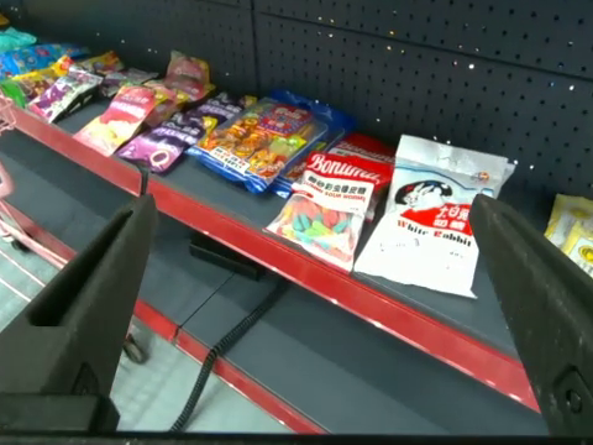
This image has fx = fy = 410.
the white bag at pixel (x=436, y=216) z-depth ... 20.6 inches
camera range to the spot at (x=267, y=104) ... 28.7 inches
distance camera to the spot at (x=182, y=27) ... 32.3 inches
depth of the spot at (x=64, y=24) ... 40.8 inches
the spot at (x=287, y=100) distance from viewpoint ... 29.1 inches
